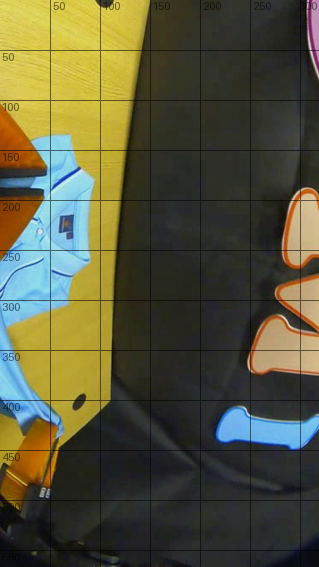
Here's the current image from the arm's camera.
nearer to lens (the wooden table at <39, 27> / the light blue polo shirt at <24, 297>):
wooden table
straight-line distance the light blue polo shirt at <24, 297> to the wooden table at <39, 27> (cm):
35
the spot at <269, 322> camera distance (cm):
40
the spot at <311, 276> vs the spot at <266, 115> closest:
spot at <266, 115>
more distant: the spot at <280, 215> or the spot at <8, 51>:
spot at <280, 215>
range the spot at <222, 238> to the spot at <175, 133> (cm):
18
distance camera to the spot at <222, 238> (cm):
39
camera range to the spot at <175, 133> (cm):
37
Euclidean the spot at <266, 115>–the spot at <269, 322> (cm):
31
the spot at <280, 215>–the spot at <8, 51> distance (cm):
44
